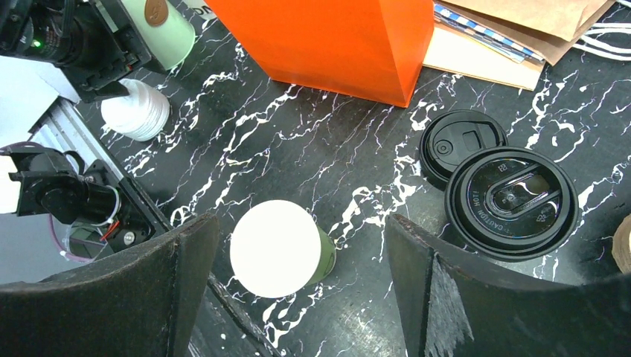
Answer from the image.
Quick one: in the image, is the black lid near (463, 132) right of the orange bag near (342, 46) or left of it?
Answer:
Right
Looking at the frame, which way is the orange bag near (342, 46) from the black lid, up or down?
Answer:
Up
